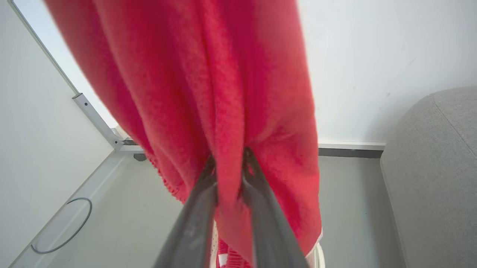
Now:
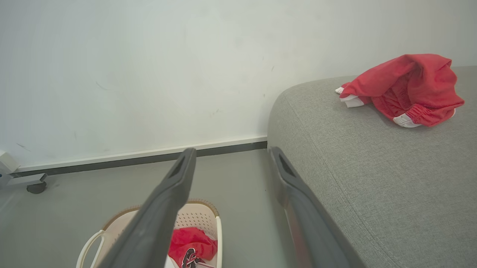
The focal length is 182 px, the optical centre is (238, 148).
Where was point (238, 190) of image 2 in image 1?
[328, 206]
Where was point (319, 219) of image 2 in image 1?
on the gripper
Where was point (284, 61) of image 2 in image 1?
[436, 50]
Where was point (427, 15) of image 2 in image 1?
out of view
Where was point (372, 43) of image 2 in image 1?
out of view
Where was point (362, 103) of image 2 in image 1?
out of view
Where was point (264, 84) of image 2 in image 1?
[394, 80]
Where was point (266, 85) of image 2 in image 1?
[397, 82]
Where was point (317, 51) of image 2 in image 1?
out of view
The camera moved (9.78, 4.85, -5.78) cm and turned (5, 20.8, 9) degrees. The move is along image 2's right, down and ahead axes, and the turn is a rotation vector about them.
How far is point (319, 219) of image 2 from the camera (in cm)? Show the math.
Same point in image 1: it moves with the camera, so can't triangulate
Estimated depth ≈ 6.8 cm
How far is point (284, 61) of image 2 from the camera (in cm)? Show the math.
Same point in image 1: (436, 50)
Lens distortion: too large to triangulate
Estimated depth ≈ 61.5 cm
